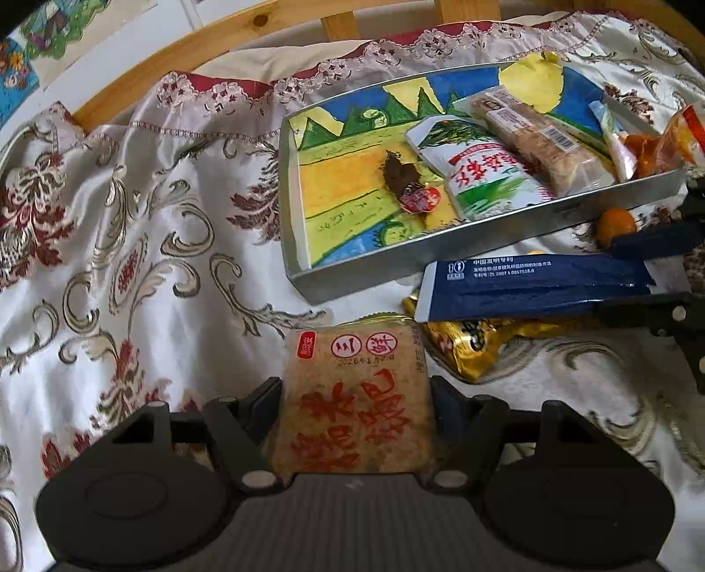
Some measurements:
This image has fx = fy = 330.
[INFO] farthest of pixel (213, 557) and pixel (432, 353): pixel (432, 353)
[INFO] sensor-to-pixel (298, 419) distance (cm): 13.4
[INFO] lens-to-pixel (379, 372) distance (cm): 14.5
